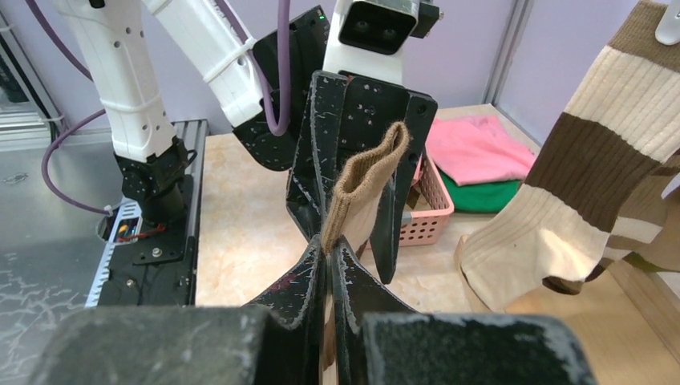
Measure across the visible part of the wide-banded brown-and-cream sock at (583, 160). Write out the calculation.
Physical size ~ 6.8 cm
Opposite edges: (548, 136), (630, 193)
Apparent size = sqrt((630 - 548)**2 + (193 - 136)**2) = 100 px
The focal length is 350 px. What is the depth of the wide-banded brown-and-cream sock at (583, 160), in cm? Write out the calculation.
Distance from the camera = focal length * physical size / apparent size = 350 * 6.8 / 100 = 23.8 cm
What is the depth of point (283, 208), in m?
0.596
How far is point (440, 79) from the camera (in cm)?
86.1
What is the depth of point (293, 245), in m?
0.537
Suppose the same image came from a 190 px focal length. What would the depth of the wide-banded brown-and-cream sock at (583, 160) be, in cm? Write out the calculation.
Distance from the camera = focal length * physical size / apparent size = 190 * 6.8 / 100 = 12.9 cm
